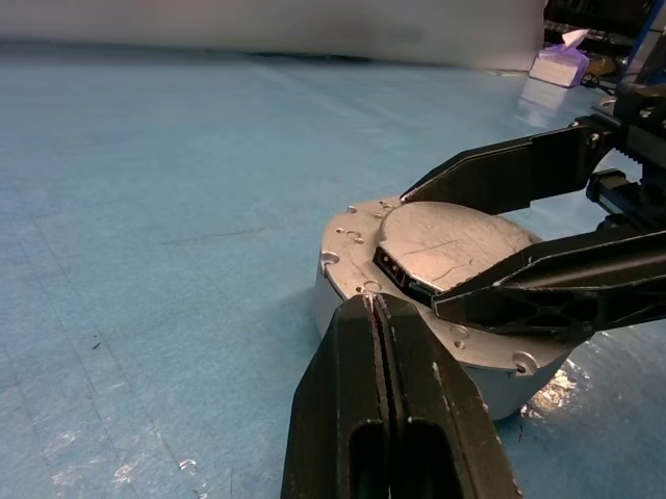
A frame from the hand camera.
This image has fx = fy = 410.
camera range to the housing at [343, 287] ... 5.0 inches
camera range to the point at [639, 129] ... 5.7 inches
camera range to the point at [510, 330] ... 4.5 inches
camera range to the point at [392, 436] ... 2.5 inches
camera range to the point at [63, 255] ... 6.5 inches
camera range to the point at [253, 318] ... 6.2 inches
